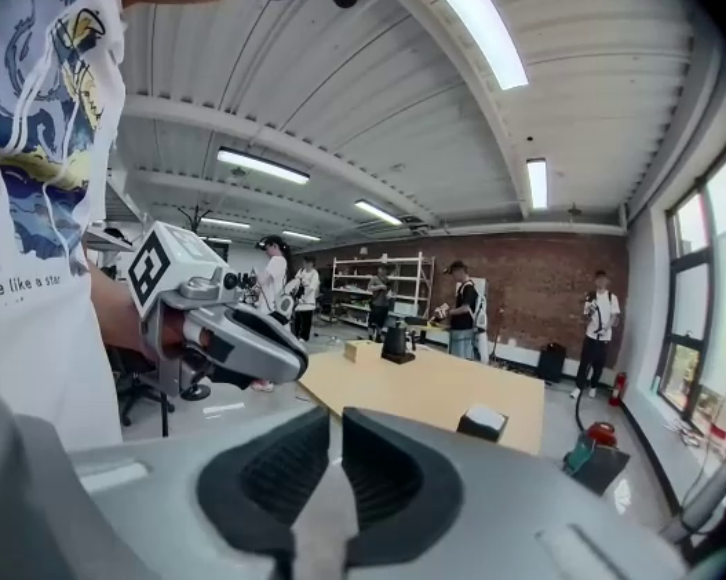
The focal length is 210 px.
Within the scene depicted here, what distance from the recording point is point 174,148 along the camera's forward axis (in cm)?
187.7

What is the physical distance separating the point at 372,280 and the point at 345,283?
2011 millimetres

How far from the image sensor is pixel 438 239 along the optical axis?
188.81 inches

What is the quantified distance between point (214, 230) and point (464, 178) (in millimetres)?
6076

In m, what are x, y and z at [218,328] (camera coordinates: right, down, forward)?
(-0.109, 0.028, 0.131)

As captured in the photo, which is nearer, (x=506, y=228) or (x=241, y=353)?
(x=241, y=353)

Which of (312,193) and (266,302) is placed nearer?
(266,302)

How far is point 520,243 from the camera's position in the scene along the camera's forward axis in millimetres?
3588

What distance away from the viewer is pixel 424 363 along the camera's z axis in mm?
1133

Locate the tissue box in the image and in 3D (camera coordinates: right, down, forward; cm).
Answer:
(485,420), at (33.1, 33.2, 45.0)

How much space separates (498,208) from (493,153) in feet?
5.892

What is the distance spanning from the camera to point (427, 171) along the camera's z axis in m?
2.838

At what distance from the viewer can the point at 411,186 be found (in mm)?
3375

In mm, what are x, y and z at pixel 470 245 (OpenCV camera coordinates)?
(2315, -954, 4257)

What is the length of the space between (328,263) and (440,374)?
5.607 m

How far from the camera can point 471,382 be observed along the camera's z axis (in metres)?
0.901

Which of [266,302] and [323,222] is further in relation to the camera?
[323,222]

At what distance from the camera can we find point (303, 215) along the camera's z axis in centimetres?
499.5
